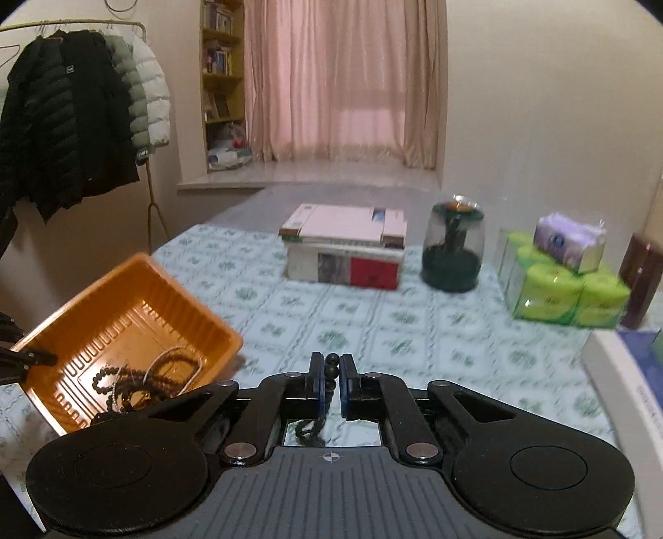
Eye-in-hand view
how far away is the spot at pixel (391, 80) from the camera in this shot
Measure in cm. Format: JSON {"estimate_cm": 168.7}
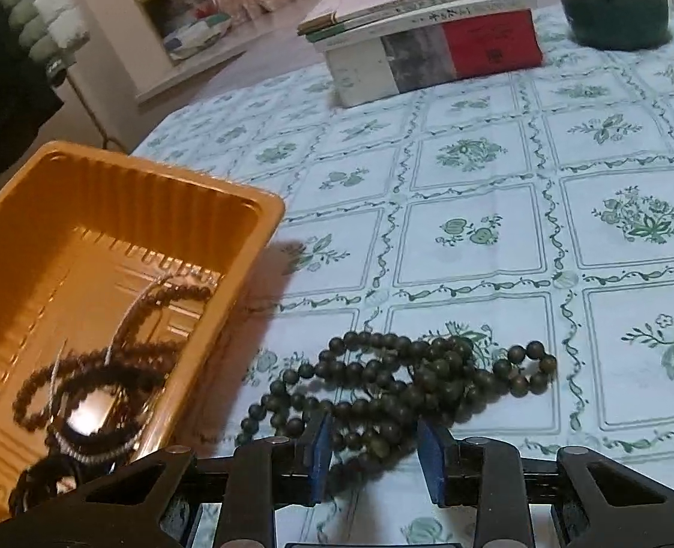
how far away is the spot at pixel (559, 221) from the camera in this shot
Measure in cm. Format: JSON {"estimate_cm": 22.4}
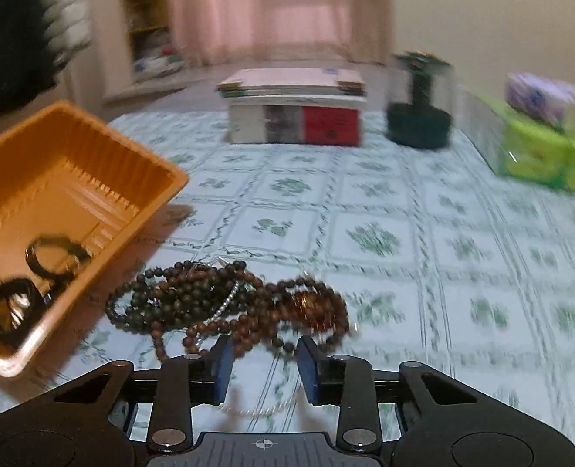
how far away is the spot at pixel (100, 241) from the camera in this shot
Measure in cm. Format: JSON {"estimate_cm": 29.2}
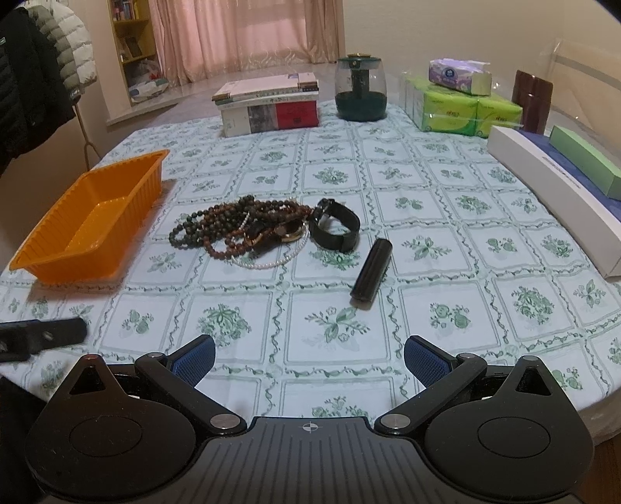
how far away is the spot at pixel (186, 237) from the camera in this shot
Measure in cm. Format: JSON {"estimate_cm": 33.3}
